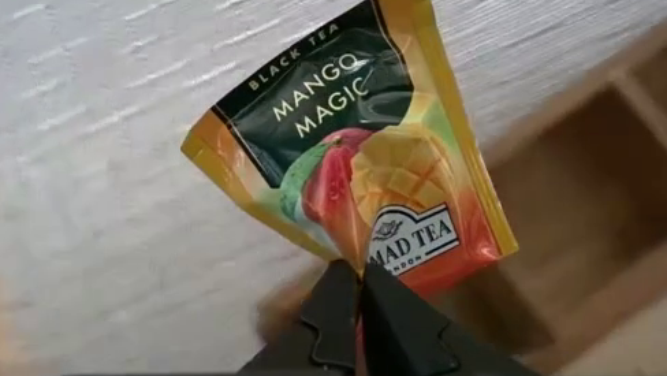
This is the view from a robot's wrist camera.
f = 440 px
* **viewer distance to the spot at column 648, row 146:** 16.9 centimetres.
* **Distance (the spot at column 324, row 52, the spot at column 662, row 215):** 16.1 centimetres.
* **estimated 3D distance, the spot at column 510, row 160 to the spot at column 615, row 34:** 8.5 centimetres.
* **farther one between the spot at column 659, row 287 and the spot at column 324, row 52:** The spot at column 659, row 287.
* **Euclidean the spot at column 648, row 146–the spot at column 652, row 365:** 9.9 centimetres.
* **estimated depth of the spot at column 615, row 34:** 22.0 centimetres.
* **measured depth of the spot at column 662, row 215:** 18.2 centimetres.
